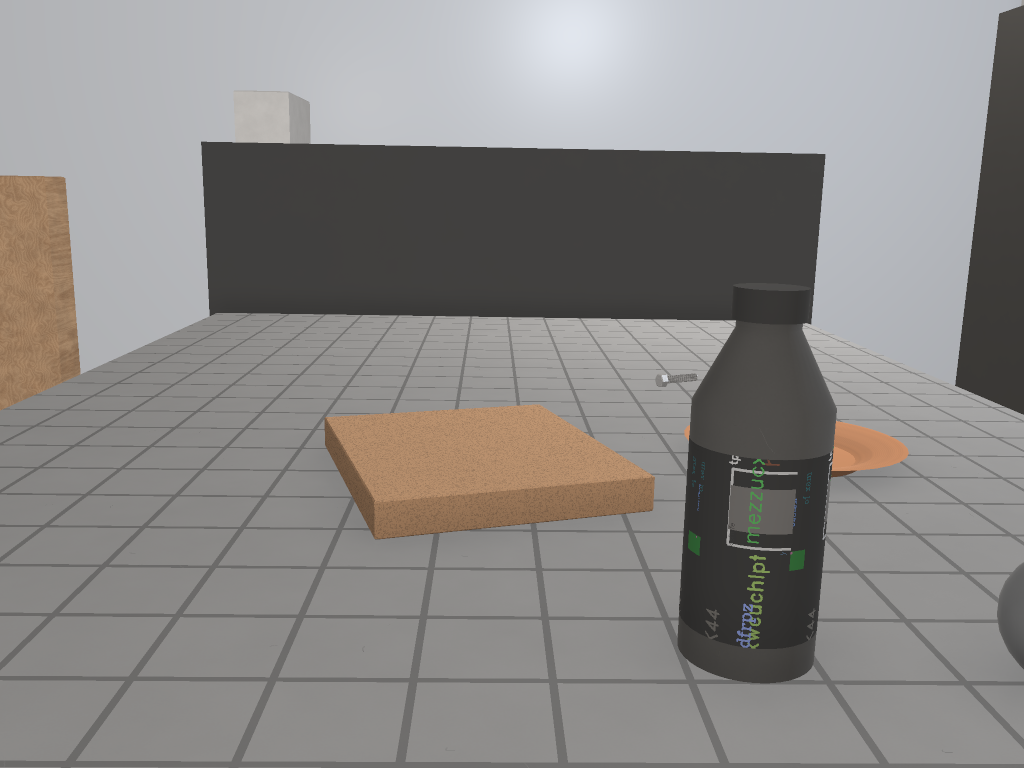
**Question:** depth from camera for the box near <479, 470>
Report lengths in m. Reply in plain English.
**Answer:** The camera is separated from the box near <479, 470> by 0.57 metres.

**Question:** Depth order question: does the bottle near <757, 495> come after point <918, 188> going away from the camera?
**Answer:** no

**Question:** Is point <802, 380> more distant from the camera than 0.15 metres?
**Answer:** yes

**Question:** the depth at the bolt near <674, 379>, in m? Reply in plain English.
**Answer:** The bolt near <674, 379> lies at roughly 0.94 metres from the camera.

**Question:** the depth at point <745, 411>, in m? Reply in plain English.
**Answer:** Seen from the camera, point <745, 411> lies at a depth of 0.36 metres.

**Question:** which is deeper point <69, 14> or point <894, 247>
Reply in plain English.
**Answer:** Between point <69, 14> and point <894, 247>, the more distant from the lens is point <894, 247>.

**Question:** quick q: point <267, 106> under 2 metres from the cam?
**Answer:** no

